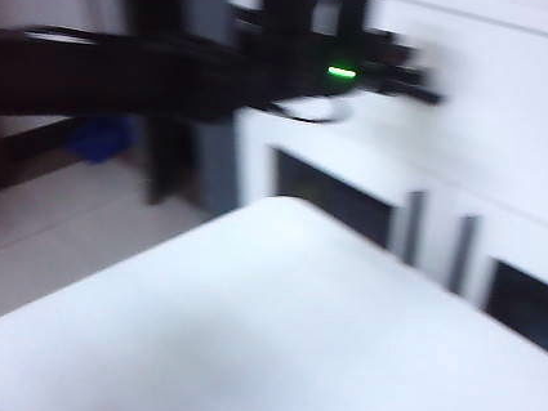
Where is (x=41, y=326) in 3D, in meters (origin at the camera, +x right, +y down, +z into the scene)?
(-0.256, 0.134, 0.669)

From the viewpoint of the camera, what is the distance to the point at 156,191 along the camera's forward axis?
2270mm

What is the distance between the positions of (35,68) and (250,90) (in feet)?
0.541

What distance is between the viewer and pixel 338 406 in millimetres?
569

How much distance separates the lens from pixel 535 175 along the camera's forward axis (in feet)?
1.980

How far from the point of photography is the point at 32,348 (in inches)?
25.33

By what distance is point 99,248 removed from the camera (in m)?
2.083

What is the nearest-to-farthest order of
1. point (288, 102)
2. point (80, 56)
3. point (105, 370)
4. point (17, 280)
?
point (80, 56), point (288, 102), point (105, 370), point (17, 280)

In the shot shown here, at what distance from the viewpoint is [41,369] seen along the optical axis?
619 mm

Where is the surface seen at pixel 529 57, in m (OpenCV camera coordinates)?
(0.249, -0.144, 0.560)

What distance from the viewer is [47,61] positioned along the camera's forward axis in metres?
0.390

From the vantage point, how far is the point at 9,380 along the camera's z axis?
607mm

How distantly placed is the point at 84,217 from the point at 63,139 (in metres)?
0.613

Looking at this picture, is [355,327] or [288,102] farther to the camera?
[355,327]

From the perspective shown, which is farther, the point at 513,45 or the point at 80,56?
the point at 513,45

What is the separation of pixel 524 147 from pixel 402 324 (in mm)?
235

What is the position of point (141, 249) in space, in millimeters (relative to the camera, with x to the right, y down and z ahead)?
(-460, 153, 2072)

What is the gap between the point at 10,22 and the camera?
2262 millimetres

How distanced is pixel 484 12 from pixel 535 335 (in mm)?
379

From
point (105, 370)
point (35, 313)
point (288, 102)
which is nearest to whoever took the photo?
point (288, 102)

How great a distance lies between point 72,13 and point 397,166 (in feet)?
6.705

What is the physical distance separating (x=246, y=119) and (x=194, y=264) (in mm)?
303

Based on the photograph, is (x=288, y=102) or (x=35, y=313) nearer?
(x=288, y=102)
